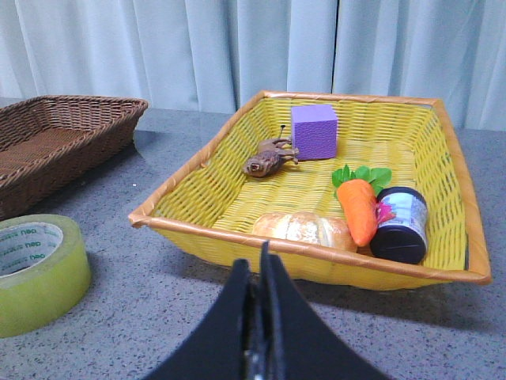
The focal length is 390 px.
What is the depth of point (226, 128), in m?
0.546
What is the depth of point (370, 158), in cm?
57.0
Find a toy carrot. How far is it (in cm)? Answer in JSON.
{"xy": [359, 186], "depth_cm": 40.7}
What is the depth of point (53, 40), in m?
0.873
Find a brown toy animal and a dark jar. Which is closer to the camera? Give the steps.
Brown toy animal: pixel (266, 162), depth ≈ 51.4 cm
Dark jar: pixel (399, 241), depth ≈ 34.5 cm
Depths: 34.5 < 51.4
Answer: dark jar
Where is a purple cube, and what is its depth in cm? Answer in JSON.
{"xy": [313, 122], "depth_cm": 53.6}
